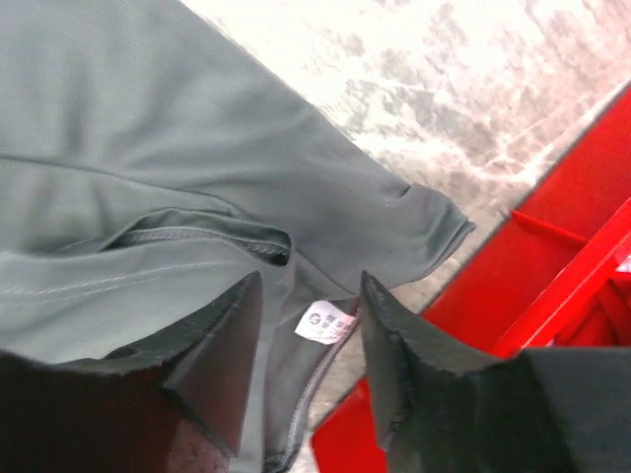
(1) I want a half-size crop that includes the part of the grey cloth at x=168, y=171. Which half do I discard, right or left?
Solution: right
(2) A crop window starts centred on the image; to move it farther from the grey cloth at x=168, y=171, should it slide left or right?
Solution: right
